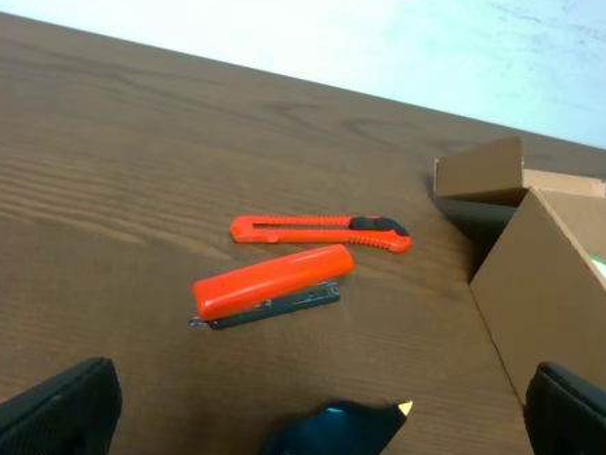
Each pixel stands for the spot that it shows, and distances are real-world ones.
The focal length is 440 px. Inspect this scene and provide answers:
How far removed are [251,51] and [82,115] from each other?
240mm

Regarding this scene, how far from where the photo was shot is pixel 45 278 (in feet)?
0.923

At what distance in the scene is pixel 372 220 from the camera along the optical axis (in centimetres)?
36.9

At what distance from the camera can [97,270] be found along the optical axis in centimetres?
29.3

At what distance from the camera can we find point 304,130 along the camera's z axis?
489mm

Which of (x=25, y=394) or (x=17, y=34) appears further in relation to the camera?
(x=17, y=34)

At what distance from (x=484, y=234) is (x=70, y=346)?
34.2cm

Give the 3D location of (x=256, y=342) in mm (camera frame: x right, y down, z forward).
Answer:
(-28, 71, 274)

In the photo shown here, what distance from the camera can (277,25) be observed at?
55.2 centimetres

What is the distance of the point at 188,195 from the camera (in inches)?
14.44

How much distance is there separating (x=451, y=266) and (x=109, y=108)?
0.358m

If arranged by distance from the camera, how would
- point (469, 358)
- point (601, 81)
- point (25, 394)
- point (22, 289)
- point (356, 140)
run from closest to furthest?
point (25, 394) < point (22, 289) < point (469, 358) < point (356, 140) < point (601, 81)

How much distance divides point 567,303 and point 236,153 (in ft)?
0.997

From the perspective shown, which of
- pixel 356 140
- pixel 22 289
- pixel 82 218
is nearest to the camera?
pixel 22 289

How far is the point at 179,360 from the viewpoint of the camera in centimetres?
25.6

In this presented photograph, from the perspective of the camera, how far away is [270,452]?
0.686 feet

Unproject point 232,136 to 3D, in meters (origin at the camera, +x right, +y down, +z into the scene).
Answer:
(-0.071, -0.091, 0.449)

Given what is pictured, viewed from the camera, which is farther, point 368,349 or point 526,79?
point 526,79

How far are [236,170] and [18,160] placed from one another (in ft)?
0.567

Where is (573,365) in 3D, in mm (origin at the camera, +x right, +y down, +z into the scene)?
(149, 76, 235)

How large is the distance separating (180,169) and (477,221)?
11.06 inches

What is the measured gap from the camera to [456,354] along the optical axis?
296 millimetres

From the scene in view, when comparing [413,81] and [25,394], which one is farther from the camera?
[413,81]
